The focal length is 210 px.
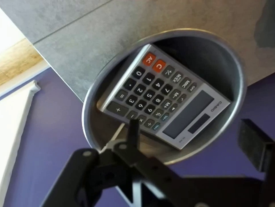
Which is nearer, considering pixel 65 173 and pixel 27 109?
pixel 65 173

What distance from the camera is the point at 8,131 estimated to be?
65.9 cm

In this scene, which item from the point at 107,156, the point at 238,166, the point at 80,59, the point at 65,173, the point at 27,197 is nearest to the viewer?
the point at 65,173

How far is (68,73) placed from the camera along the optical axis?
0.265 m

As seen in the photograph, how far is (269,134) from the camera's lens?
306 mm

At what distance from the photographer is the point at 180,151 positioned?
1.017ft

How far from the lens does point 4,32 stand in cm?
95.6

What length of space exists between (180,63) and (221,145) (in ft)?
0.570

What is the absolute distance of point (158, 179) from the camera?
85 mm

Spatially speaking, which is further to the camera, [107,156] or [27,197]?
[27,197]

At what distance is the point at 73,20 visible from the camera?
0.751 ft

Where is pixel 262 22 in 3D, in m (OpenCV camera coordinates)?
(0.174, -0.112, 0.282)

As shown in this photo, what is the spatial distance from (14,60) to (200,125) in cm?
98.7

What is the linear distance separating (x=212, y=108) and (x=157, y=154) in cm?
10.6

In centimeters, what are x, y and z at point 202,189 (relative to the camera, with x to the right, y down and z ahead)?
(2.6, 3.5, 8.4)

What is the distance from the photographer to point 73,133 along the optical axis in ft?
1.723

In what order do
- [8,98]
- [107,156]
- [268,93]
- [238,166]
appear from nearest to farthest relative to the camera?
[107,156], [238,166], [268,93], [8,98]

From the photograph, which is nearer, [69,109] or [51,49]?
[51,49]

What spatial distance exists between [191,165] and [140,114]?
13.7 centimetres

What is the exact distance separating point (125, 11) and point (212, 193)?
209 mm

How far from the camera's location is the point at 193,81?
9.92 inches

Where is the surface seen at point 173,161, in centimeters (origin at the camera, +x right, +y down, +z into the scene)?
(5.2, 8.3, 30.0)

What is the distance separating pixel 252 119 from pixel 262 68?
0.085 metres
